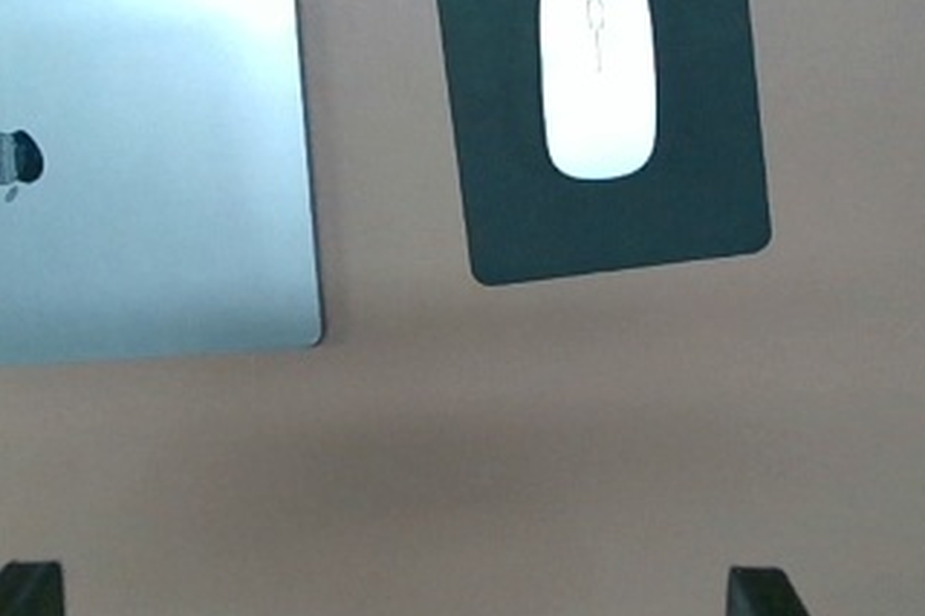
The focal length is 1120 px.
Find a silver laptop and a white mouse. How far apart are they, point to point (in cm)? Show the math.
Silver laptop: at (1, 163), depth ≈ 59.1 cm
White mouse: at (591, 10), depth ≈ 59.2 cm
Difference across the image ≈ 32.2 cm
Depth difference = 59.2 - 59.1 = 0.1 cm
Distance = sqrt(difference across the image^2 + depth difference^2) = sqrt(32.2^2 + 0.1^2) = 32.2 cm
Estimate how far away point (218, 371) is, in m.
0.615
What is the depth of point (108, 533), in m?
0.626
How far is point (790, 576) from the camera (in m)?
0.630
